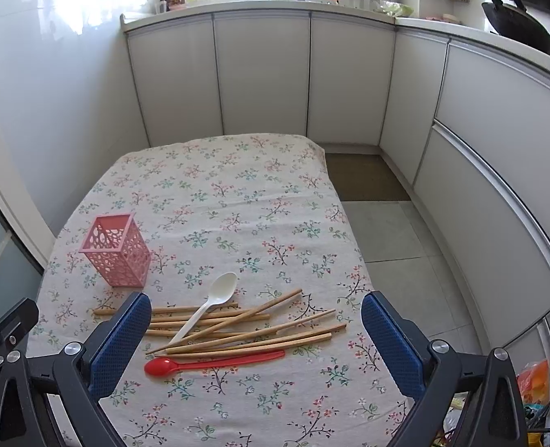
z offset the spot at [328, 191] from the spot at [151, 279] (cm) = 17.3
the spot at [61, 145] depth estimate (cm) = 51.5
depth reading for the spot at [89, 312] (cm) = 31.2
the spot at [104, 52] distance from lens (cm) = 62.5
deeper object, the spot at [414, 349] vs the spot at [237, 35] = spot at [237, 35]
